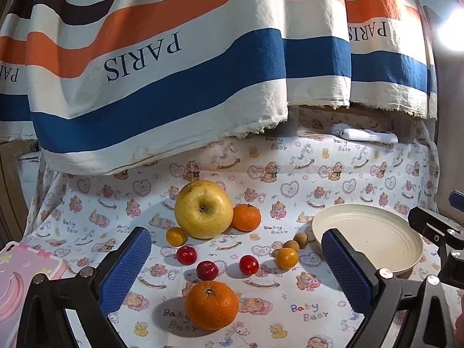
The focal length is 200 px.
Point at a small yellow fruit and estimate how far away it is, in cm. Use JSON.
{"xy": [176, 236], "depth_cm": 26.9}
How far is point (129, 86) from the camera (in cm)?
24.8
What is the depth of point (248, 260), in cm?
22.5
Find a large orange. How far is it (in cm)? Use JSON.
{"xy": [211, 303], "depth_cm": 14.3}
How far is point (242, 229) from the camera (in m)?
0.308
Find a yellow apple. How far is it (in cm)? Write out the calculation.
Position in the image: (203, 206)
Edges: (185, 185), (220, 233)
Apparent span = sqrt((220 - 185)^2 + (233 - 185)^2) = 59 px
Real span ≈ 8.4 cm
Distance from the camera = focal length * real span / apparent span = 200 * 8.4 / 59 = 28.5 cm
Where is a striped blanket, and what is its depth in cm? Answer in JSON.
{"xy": [124, 59], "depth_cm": 23.3}
